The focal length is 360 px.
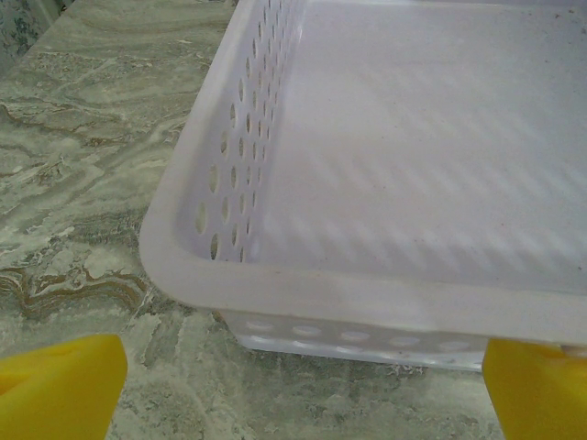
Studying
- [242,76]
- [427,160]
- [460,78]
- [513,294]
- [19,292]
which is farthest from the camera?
[460,78]

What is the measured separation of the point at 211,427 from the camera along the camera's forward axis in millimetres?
129

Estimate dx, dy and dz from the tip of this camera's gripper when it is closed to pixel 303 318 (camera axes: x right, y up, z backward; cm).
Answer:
(0.0, 1.5, 2.0)

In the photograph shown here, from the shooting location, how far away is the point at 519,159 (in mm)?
202

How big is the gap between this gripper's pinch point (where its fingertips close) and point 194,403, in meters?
0.066

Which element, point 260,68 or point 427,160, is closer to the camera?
point 260,68

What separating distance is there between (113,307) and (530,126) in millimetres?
251

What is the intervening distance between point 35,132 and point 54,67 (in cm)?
7.7

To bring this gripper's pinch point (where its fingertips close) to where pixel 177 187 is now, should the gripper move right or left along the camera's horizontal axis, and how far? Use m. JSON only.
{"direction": "left", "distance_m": 0.031}

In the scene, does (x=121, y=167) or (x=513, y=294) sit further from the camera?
(x=121, y=167)

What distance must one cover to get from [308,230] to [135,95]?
0.538ft

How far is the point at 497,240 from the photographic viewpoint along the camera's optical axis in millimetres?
171

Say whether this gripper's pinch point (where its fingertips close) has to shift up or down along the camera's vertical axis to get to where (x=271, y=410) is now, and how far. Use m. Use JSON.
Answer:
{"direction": "down", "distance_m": 0.035}

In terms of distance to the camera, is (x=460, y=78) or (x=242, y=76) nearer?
(x=242, y=76)

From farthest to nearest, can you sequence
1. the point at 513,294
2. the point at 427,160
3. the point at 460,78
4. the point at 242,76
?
the point at 460,78, the point at 427,160, the point at 242,76, the point at 513,294

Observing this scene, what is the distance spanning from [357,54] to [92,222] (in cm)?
21.2

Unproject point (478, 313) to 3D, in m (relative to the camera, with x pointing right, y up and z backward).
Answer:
(0.036, -0.018, -0.071)

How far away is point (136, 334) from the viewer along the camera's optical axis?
0.149 m

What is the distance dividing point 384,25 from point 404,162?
15.7 centimetres

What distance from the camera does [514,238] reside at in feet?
0.561

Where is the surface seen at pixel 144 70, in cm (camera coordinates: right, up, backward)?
(-11.4, 11.2, -26.5)

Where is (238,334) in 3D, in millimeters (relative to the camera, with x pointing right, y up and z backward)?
(-21, -40, -127)

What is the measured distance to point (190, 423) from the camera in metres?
0.130

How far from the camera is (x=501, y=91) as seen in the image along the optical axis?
9.42 inches

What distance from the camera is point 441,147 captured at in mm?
208

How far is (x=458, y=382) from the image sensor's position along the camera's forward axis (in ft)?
0.448

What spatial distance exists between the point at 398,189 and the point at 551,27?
230 millimetres
